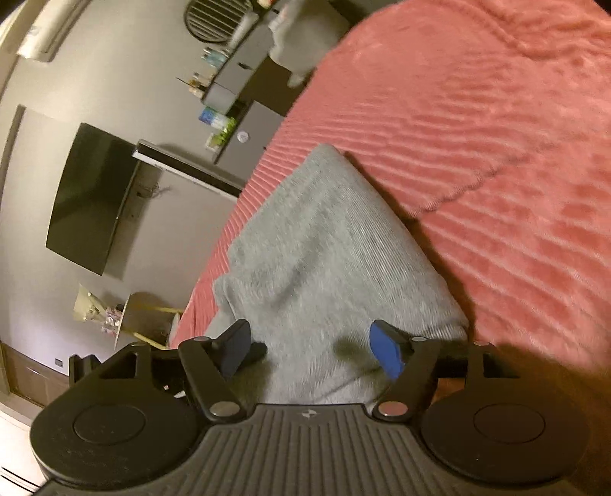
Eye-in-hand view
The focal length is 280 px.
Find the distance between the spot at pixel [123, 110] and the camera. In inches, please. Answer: 52.5
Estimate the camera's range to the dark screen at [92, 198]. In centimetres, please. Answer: 149.9
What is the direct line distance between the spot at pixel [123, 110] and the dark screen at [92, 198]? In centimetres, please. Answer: 64.7
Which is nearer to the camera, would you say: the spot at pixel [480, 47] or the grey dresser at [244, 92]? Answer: spot at pixel [480, 47]
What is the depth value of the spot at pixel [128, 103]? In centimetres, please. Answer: 132.4
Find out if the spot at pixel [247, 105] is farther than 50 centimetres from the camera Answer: Yes
